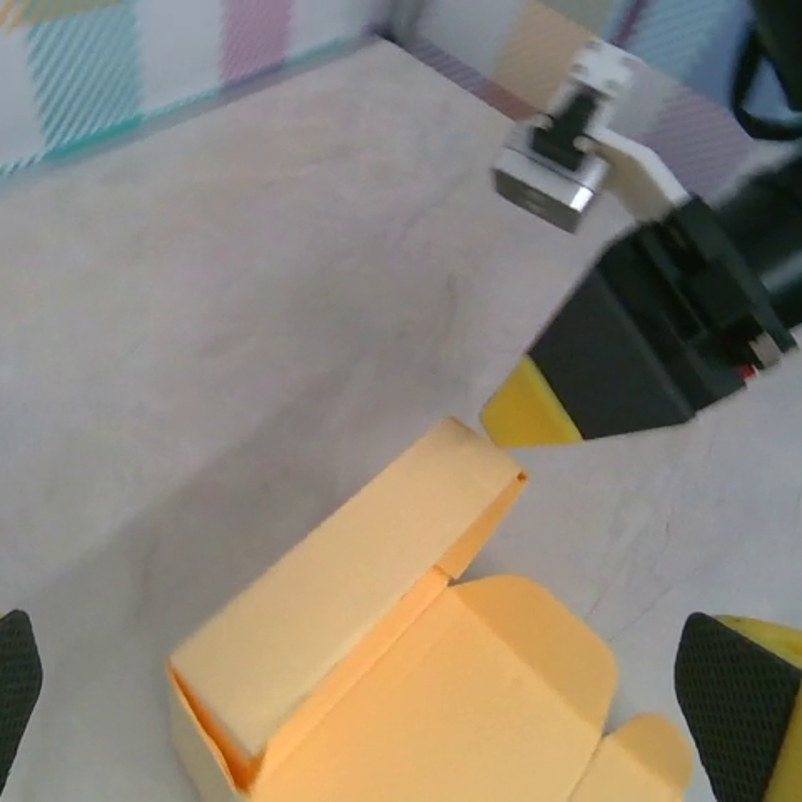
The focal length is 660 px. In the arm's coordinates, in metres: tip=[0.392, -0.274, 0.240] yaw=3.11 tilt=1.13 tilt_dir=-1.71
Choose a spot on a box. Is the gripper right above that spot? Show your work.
Box: pixel (361, 585)
Spot straight below the gripper: (258, 784)
Gap right in the image ≈ 0.029 m
Gap up in the image ≈ 0.059 m
Image right, in the arm's axes = (cos(yaw), sin(yaw)) = (cos(3.11), sin(3.11)) = (-1.000, 0.032)
Image up, in the arm's axes = (-sin(yaw), cos(yaw)) = (-0.032, -1.000)
Move = gap right × image right + gap up × image up = 0.029 × (-1.000, 0.032) + 0.059 × (-0.032, -1.000) = (-0.031, -0.058) m
Goal = tip + move = (0.392, -0.274) + (-0.031, -0.058) = (0.361, -0.332) m
Length of the move = √((-0.031)² + (-0.058)²) = 0.066 m
Lined up (within 0.02 m)? 0.066 ≥ 0.02, so no
